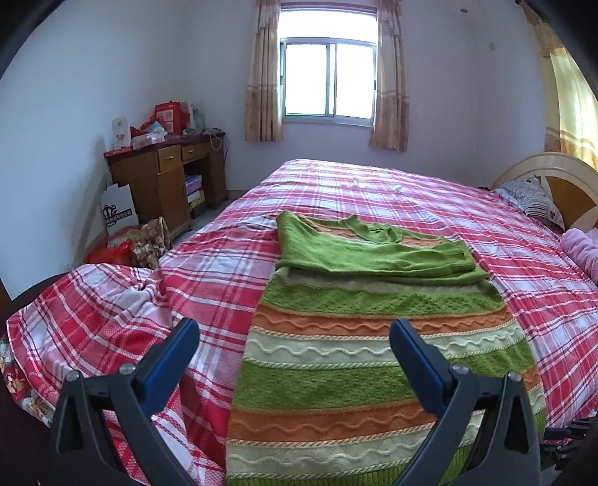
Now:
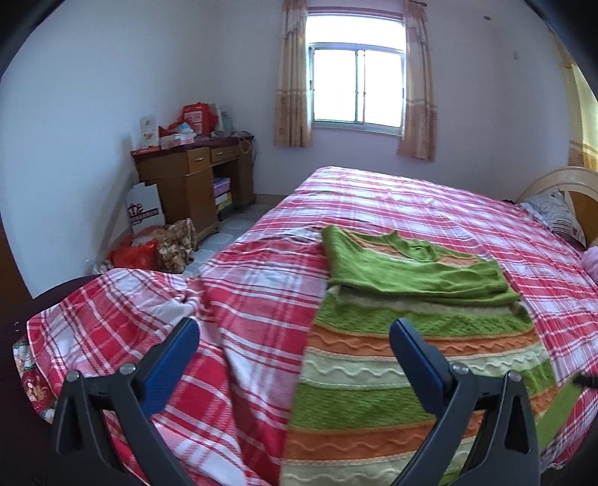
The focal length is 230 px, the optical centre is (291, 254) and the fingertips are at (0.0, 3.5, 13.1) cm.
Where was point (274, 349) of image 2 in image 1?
[221, 330]
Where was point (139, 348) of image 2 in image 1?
[100, 333]
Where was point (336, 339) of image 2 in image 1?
[282, 318]
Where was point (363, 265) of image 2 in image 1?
[315, 247]
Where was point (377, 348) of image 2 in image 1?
[325, 328]
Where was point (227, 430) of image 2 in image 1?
[172, 407]
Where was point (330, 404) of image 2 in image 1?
[274, 383]
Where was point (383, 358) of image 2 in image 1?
[331, 337]
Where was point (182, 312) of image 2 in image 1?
[139, 298]
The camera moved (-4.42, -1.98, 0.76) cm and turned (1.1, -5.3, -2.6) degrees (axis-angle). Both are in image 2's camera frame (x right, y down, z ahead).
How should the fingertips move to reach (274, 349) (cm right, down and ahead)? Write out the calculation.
In image 1: (221, 330)
Lens distortion: too large to triangulate
Estimated depth: about 25.5 cm
Right of the camera: about -2.1 cm
Down from the camera: about 11.3 cm
Offset = (right, down, depth) - fingertips = (-2.1, 11.3, 25.5) - (0.0, 3.5, 13.1) = (-2.1, 7.8, 12.4) cm
If I closed now, would that point be between the fingertips? no
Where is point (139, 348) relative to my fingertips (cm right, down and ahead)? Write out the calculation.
In image 1: (100, 333)
Lens distortion: noticeable, but triangulation still works here
Without the rotation = (100, 333) rotated by (-1.1, 5.3, 2.6) degrees = (129, 325)
Shift in y = 325 - 348 = -23 px
Pixels from centre = 325 - 254 = 71 px
Depth = (focal length * move down - pixels from centre * move ahead) / shift = (230 * (-1.98) - 71 * 0.76) / (-23) = (-455.4 - 53.96) / (-23) = -509.36 / (-23) = 22.1 cm
Right of the camera: about -18.9 cm
Down from the camera: about 11.7 cm
Offset = (right, down, depth) - fingertips = (-18.9, 11.7, 22.1) - (0.0, 3.5, 13.1) = (-18.9, 8.2, 9.0) cm
If I closed now, would that point be between the fingertips? no
